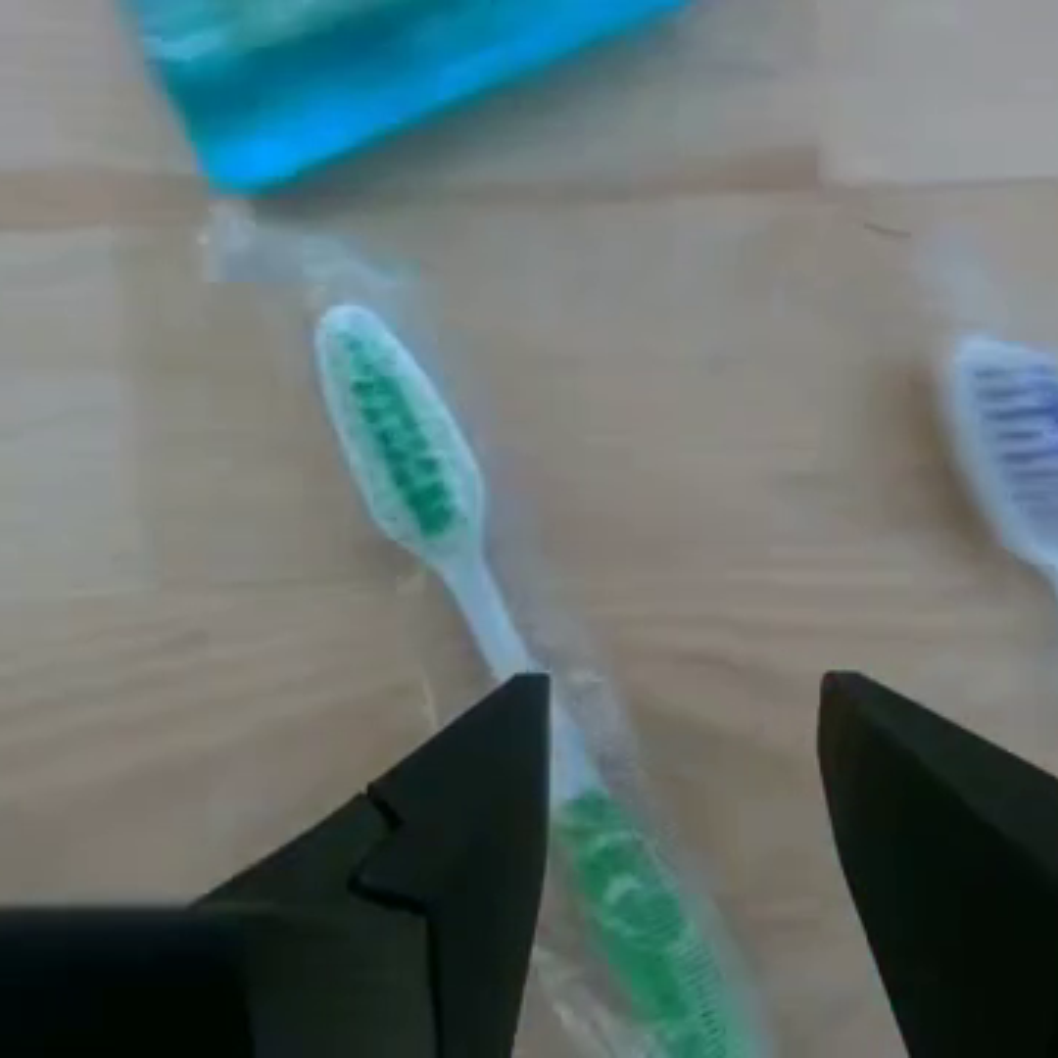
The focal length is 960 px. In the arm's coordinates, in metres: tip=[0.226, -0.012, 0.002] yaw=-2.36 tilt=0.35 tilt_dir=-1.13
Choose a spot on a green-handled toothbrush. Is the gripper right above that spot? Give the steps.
Green-handled toothbrush: at (498, 636)
Going straight down, the gripper lands at: (654, 680)
Gap right in the picture ≈ -0.021 m
Gap up in the picture ≈ 0.006 m
Picture right, in the arm's axes = (cos(yaw), sin(yaw)) = (cos(-2.36), sin(-2.36)) = (-0.710, -0.704)
Picture up, in the arm's axes = (-sin(yaw), cos(yaw)) = (0.704, -0.710)
Move = gap right · picture right + gap up · picture up = -0.021 · (-0.710, -0.704) + 0.006 · (0.704, -0.710) = (0.019, 0.011) m
Target = tip + move = (0.226, -0.012) + (0.019, 0.011) = (0.245, -0.001) m
Distance to move = √(0.019² + 0.011²) = 0.022 m
Lined up (within 0.02 m)? 0.022 ≥ 0.02, so no
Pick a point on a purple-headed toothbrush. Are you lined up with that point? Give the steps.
Purple-headed toothbrush: at (1038, 448)
Going straight down, the gripper lands at: (654, 680)
Gap right in the picture ≈ 0.052 m
Gap up in the picture ≈ 0.031 m
Picture right, in the arm's axes = (cos(yaw), sin(yaw)) = (cos(-2.36), sin(-2.36)) = (-0.710, -0.704)
Picture up, in the arm's axes = (-sin(yaw), cos(yaw)) = (0.704, -0.710)
Move = gap right · picture right + gap up · picture up = 0.052 · (-0.710, -0.704) + 0.031 · (0.704, -0.710) = (-0.015, -0.059) m
Target = tip + move = (0.226, -0.012) + (-0.015, -0.059) = (0.211, -0.071) m
Distance to move = √((-0.015)² + (-0.059)²) = 0.061 m
Lined up (within 0.02 m)? 0.061 ≥ 0.02, so no
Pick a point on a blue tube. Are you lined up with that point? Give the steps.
Blue tube: at (380, 60)
Going straight down, the gripper lands at: (654, 680)
Gap right in the picture ≈ -0.036 m
Gap up in the picture ≈ 0.078 m
Picture right, in the arm's axes = (cos(yaw), sin(yaw)) = (cos(-2.36), sin(-2.36)) = (-0.710, -0.704)
Picture up, in the arm's axes = (-sin(yaw), cos(yaw)) = (0.704, -0.710)
Move = gap right · picture right + gap up · picture up = -0.036 · (-0.710, -0.704) + 0.078 · (0.704, -0.710) = (0.080, -0.030) m
Target = tip + move = (0.226, -0.012) + (0.080, -0.030) = (0.306, -0.042) m
Distance to move = √(0.080² + (-0.030)²) = 0.085 m
Lined up (within 0.02 m)? 0.085 ≥ 0.02, so no
